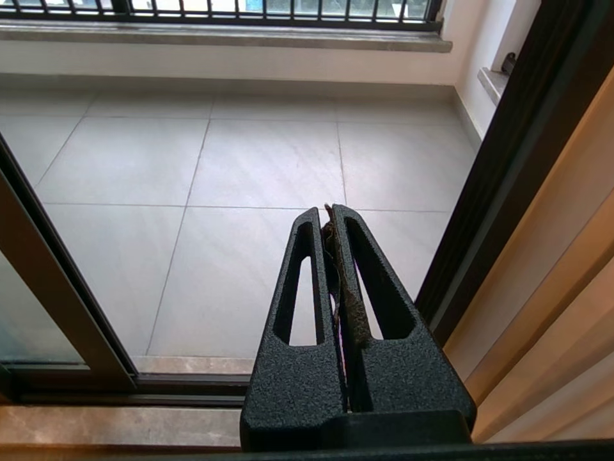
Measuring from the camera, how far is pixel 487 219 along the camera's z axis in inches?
21.84

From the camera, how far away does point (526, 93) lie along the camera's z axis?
0.47 m

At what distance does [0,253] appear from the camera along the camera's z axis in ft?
2.19

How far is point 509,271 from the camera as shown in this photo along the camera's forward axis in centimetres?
53.9

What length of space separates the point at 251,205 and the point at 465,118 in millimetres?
1099

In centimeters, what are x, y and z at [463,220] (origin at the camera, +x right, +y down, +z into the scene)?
(23.1, -1.4, 61.9)

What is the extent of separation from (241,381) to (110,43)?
1.65 meters

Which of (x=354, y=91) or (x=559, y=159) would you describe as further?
(x=354, y=91)

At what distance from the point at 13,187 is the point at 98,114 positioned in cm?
147.2

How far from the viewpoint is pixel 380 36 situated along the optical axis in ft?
6.18

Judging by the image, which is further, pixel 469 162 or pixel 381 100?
pixel 381 100

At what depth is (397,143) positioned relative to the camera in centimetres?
181.1

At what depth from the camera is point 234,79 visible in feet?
6.51

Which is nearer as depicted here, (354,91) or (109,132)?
(109,132)

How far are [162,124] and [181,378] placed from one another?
47.84 inches

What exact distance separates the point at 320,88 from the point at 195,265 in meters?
1.16

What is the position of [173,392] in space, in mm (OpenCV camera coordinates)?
(-334, 402, 1005)

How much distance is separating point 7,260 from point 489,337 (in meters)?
0.77

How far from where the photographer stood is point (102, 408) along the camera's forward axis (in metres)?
0.95

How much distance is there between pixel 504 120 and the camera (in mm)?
507

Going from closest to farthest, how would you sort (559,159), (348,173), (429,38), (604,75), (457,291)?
(604,75), (559,159), (457,291), (348,173), (429,38)

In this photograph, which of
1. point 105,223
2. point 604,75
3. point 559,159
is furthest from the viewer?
point 105,223

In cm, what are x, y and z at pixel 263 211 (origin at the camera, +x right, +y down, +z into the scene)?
(-16.3, -6.7, 149.2)
